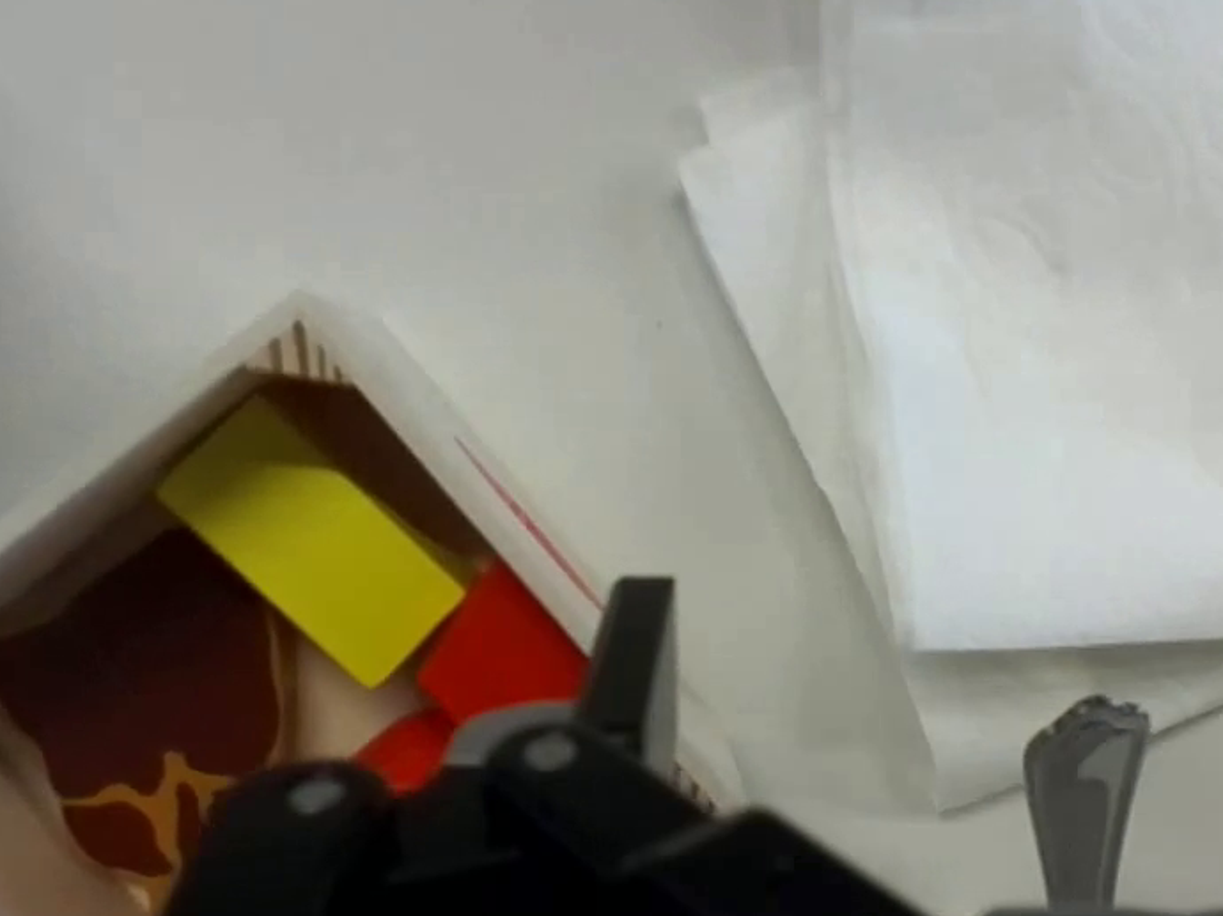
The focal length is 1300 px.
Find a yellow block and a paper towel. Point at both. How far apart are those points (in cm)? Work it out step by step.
Yellow block: pixel (273, 505), depth ~ 26.8 cm
Paper towel: pixel (1131, 458), depth ~ 30.4 cm
Gap in the image plane ~ 18.7 cm
Depth gap = 30.4 - 26.8 = 3.6 cm
Total distance = sqrt(gap in the image plane**2 + depth gap**2) = sqrt(18.7**2 + 3.6**2) = 19.0 cm
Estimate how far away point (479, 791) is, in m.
0.114
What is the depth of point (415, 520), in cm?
29.4
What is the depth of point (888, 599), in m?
0.283
